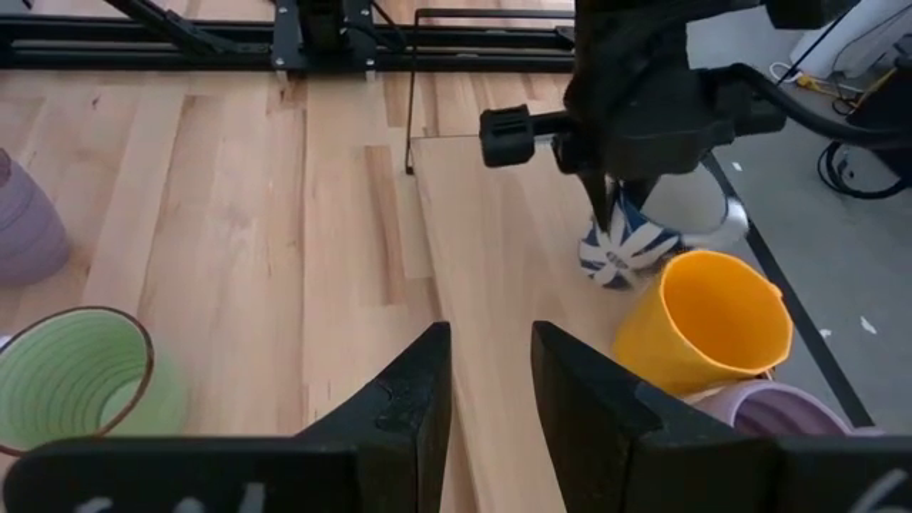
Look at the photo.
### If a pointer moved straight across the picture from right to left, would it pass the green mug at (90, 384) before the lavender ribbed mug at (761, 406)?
no

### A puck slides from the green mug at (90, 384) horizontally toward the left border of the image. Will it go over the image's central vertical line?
no

